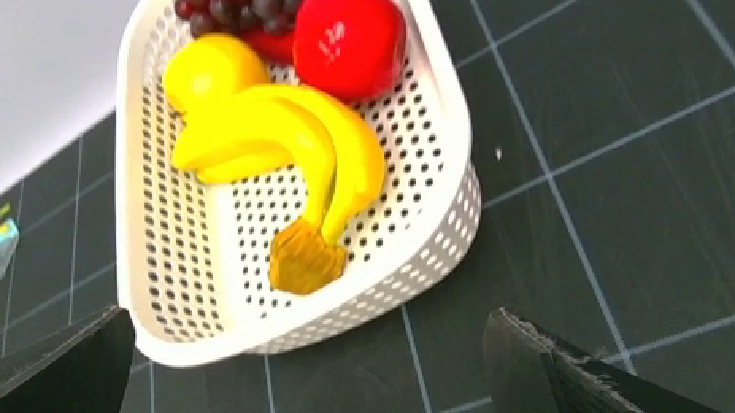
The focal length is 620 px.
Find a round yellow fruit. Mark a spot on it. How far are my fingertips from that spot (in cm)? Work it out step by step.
Where the fingertips would meet: at (305, 325), depth ≈ 14.9 cm
Round yellow fruit: at (216, 67), depth ≈ 44.5 cm
Ahead = object depth - fingertip depth = 44.5 - 14.9 = 29.6 cm
Right of the fingertips ≈ -6.9 cm
Down from the fingertips ≈ -14.9 cm
Straight-line distance = √(ahead² + right² + down²) = √(29.6² + (-6.9)² + (-14.9)²) = 33.8 cm
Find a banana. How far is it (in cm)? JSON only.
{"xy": [245, 127], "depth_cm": 40.5}
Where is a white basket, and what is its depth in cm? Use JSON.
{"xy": [192, 242], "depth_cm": 45.2}
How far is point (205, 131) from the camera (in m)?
0.432
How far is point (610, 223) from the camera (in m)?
0.318
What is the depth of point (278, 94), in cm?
39.4
